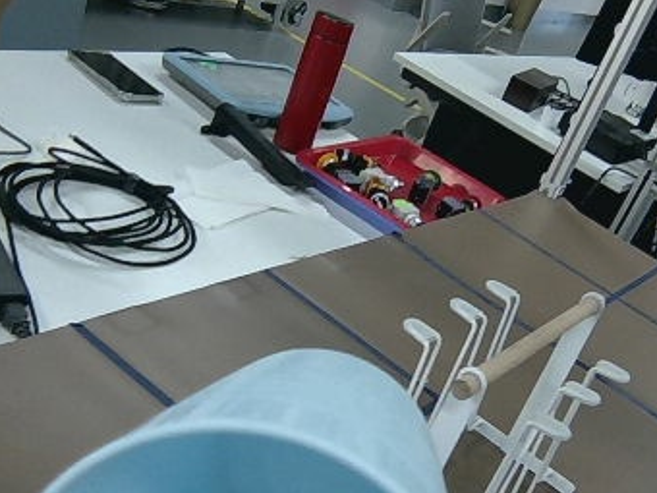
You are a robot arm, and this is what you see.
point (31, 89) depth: 133 cm
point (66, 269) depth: 97 cm
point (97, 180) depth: 115 cm
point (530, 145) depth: 217 cm
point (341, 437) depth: 15 cm
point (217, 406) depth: 16 cm
